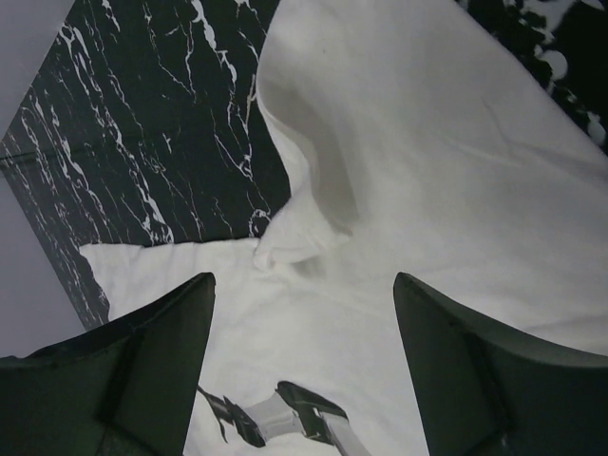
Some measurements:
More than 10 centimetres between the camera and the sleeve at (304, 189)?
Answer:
yep
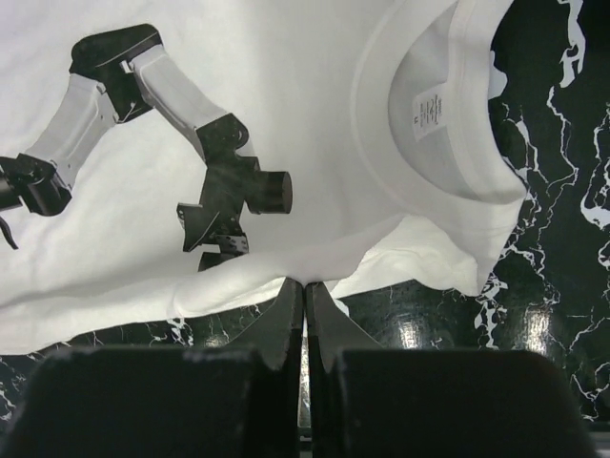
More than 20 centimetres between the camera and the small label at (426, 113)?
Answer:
yep
